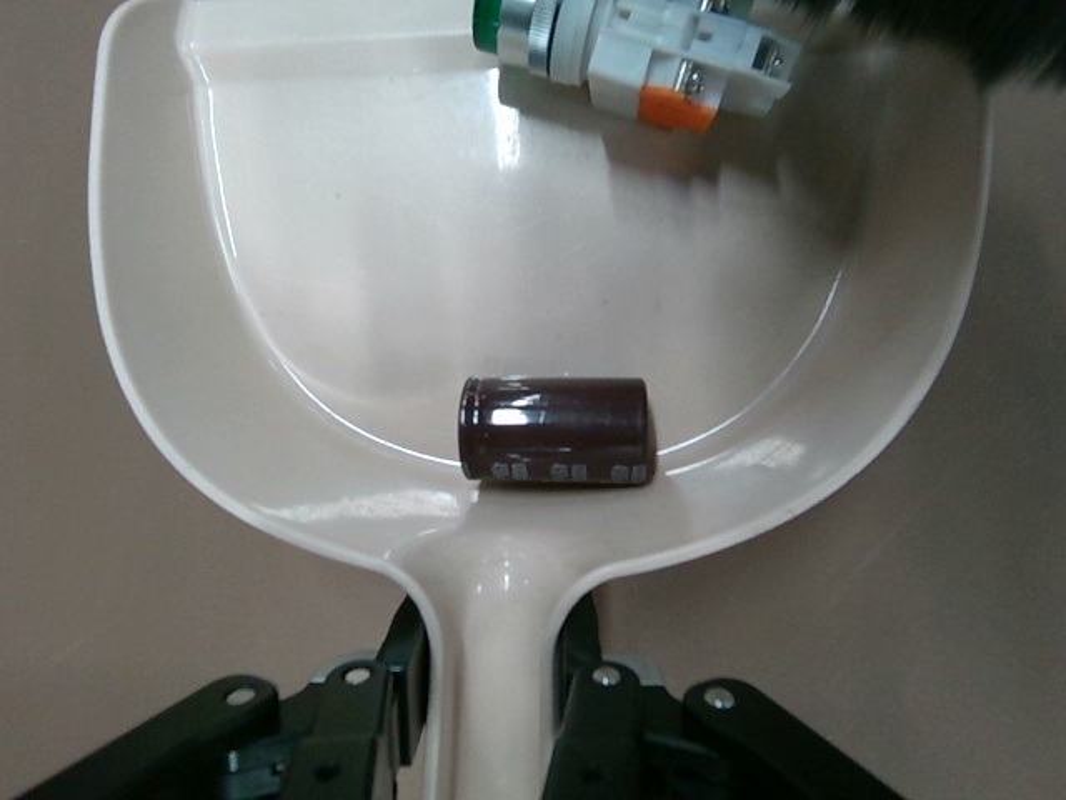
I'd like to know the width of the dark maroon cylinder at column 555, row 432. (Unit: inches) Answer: 1.2 inches
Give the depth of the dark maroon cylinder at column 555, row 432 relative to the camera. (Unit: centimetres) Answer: 18.1 centimetres
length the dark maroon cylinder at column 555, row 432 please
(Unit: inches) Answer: 2.1 inches
